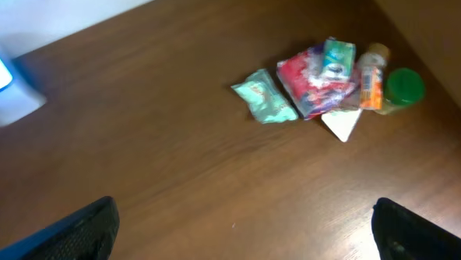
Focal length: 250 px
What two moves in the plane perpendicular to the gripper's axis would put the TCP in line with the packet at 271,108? Go 53 mm to the right and 115 mm down.
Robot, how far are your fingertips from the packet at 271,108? The packet at 271,108 is 402 mm away.
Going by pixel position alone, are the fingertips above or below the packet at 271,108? In the photo, the fingertips are below the packet at 271,108.
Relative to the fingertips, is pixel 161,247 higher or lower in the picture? Pixel 161,247 is lower in the picture.
